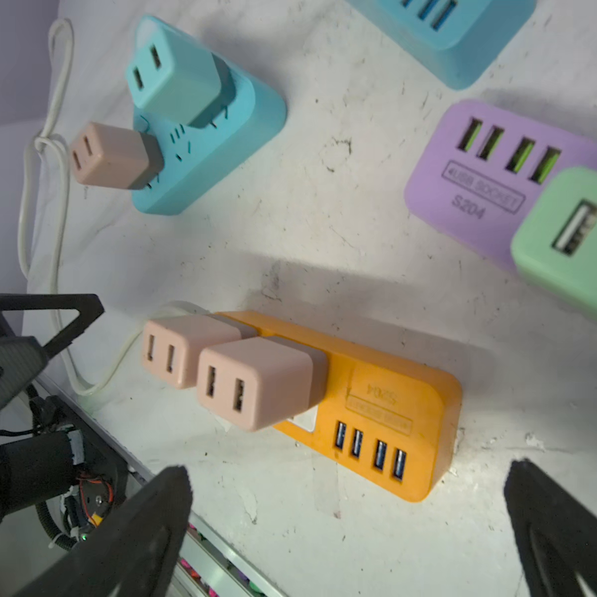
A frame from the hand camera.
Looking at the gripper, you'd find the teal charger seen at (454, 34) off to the right in this shot.
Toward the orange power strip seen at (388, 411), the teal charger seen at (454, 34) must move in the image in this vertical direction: down.
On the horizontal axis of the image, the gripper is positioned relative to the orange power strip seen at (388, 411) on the left.
